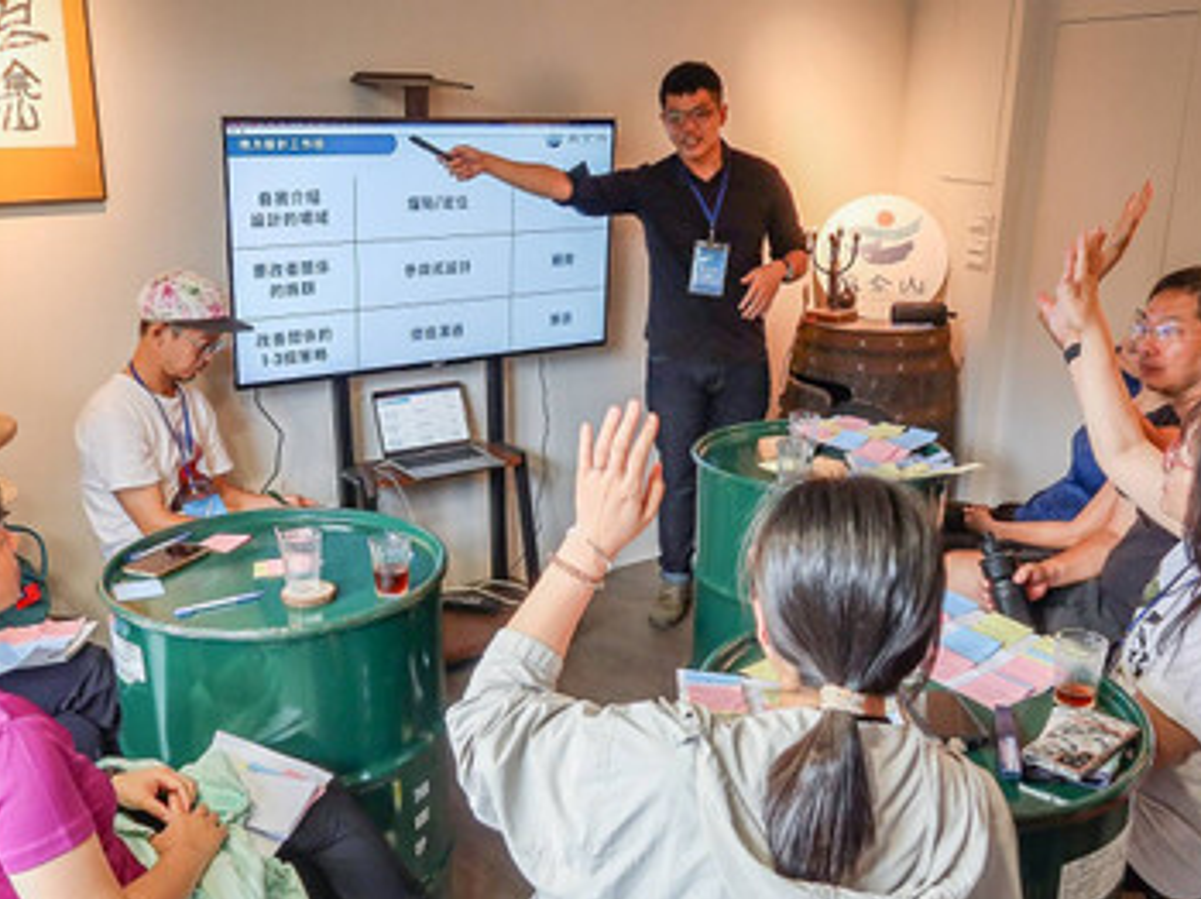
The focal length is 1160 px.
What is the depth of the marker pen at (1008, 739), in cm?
152.3
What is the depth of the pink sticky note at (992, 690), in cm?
175.3
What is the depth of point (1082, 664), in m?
1.71
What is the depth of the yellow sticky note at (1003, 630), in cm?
196.3
